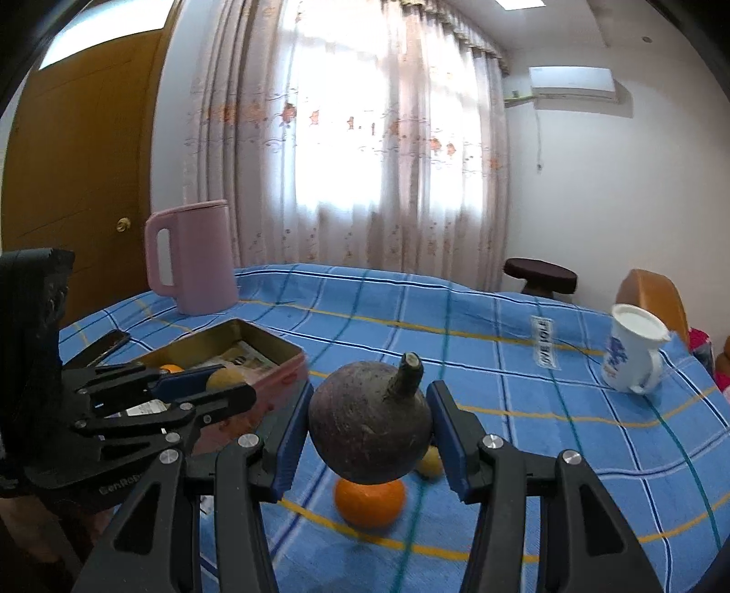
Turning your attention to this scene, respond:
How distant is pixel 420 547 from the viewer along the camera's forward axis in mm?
132

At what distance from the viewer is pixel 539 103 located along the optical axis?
5.234 feet

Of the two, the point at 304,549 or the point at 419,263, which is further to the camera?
the point at 419,263

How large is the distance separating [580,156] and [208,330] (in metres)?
2.657

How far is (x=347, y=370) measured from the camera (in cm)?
10.2

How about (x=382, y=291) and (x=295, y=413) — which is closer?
(x=295, y=413)

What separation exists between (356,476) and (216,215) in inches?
20.06

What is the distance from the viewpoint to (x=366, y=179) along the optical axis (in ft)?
4.393

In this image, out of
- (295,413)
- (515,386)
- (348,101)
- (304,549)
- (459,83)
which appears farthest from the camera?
(459,83)

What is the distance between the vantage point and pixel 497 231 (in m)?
2.155

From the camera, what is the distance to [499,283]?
2.343 meters

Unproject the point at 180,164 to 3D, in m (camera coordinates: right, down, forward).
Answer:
(-0.703, -0.561, 0.767)

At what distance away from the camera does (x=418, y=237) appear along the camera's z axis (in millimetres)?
1621

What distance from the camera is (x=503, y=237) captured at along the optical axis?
2.195 m

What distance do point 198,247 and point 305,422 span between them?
18.62 inches

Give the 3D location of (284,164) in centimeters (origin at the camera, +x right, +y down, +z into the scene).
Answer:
(-35.5, -63.6, 103.3)

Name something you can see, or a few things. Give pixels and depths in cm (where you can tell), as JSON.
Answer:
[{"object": "orange", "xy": [370, 502], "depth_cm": 14.2}, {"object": "dark phone", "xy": [107, 345]}, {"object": "stem", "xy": [409, 374], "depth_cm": 8.5}]

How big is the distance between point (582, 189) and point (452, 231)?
4.170 ft
